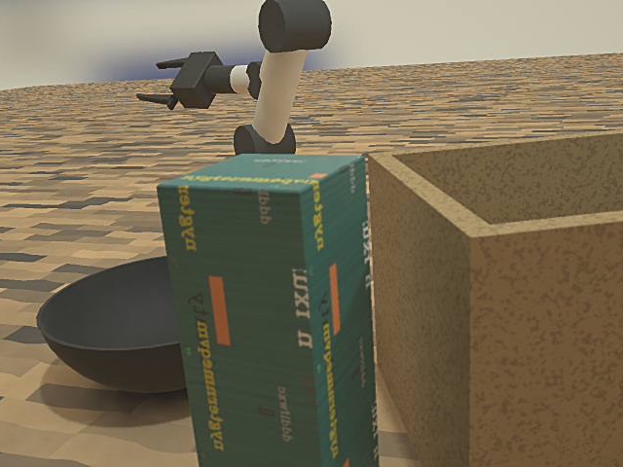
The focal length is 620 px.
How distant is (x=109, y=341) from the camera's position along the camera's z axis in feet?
1.741

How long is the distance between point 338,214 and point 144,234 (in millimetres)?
667

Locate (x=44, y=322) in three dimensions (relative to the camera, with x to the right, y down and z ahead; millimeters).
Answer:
(-204, 68, 471)

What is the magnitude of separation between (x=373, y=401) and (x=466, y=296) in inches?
3.69

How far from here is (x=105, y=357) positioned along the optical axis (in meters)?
0.410

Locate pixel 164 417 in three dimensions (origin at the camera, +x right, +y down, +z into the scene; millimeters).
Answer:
(-105, 132, 440)

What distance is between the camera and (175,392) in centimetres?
47.2

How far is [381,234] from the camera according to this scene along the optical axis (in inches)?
16.53

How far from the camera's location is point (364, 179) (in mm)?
288

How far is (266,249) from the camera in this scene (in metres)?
0.243

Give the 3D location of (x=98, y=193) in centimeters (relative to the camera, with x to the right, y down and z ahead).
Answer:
(-40.4, -7.7, 116.9)

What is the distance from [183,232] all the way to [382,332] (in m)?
0.233

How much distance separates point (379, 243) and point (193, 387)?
7.42 inches

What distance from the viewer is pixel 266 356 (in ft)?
0.852

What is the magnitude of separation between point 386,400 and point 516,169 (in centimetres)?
18.9

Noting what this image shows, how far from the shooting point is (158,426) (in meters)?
0.431

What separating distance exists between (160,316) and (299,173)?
0.353 m

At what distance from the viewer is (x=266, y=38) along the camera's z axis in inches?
29.04
